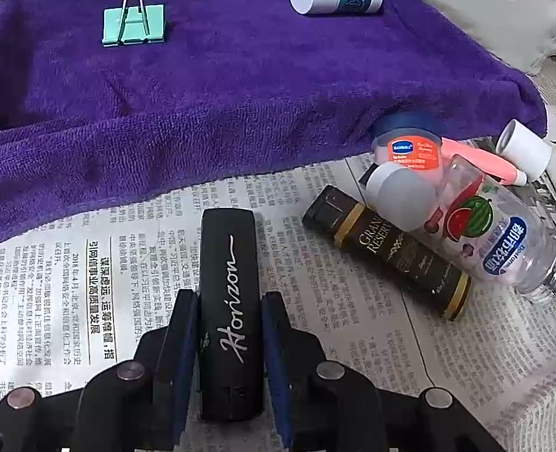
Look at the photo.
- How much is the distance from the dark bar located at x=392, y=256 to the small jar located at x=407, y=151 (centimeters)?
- 5.1 cm.
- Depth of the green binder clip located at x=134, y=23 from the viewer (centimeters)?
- 19.4 cm.
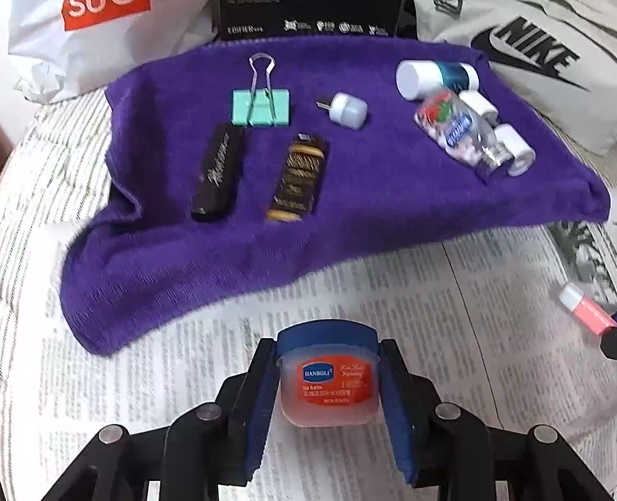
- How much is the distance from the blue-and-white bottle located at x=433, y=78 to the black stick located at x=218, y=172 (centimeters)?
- 19.6 cm.
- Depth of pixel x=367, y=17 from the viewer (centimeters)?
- 31.9 cm.
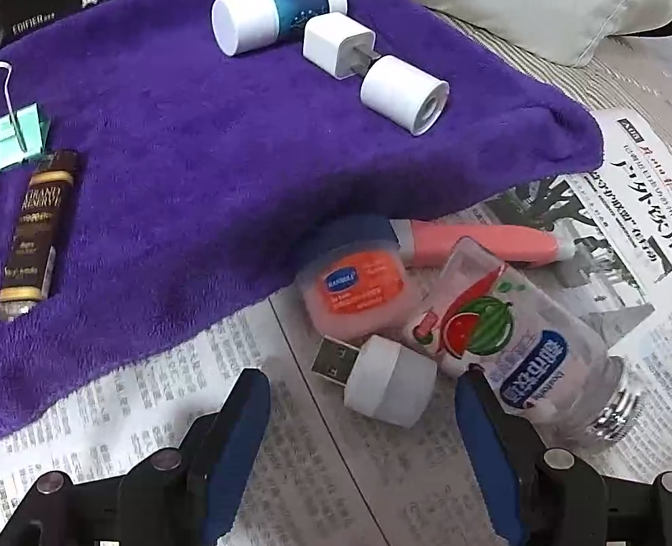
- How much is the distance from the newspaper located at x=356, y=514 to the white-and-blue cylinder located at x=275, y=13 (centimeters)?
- 23.1 cm.
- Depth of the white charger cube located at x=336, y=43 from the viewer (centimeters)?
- 18.4 cm.
